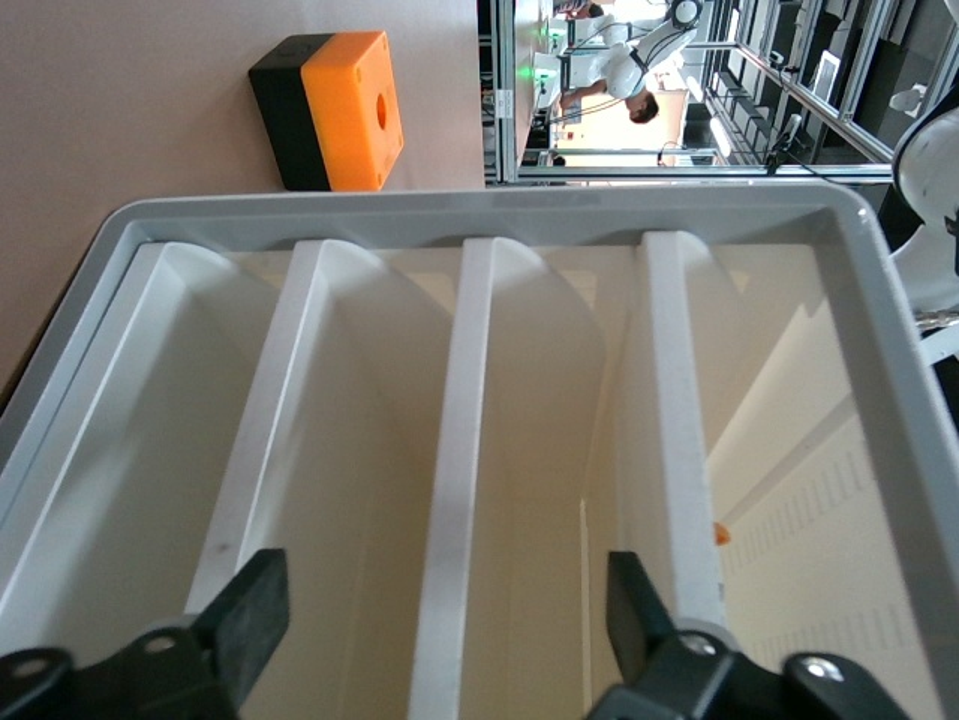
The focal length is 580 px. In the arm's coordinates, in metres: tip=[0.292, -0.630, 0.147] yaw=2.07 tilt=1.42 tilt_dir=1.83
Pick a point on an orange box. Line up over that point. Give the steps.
Orange box: pixel (348, 75)
Where the gripper would land: (447, 586)
Offset right in the picture ≈ 0.213 m, after correcting for the viewing angle (in raw pixels, the point is left of the landing spot)
Offset up in the picture ≈ 0.164 m
Picture right, in the arm's axes = (cos(yaw), sin(yaw)) = (cos(2.07), sin(2.07)) = (-0.479, 0.878)
Picture up, in the arm's axes = (-sin(yaw), cos(yaw)) = (-0.878, -0.479)
Move = offset right · picture right + offset up · picture up = 0.213 · (-0.479, 0.878) + 0.164 · (-0.878, -0.479) = (-0.246, 0.108) m
Goal = tip + move = (0.292, -0.630) + (-0.246, 0.108) = (0.046, -0.522) m
Length of the move = √((-0.246)² + 0.108²) = 0.269 m
Already lined up (within 0.02 m)? 0.269 ≥ 0.02, so no
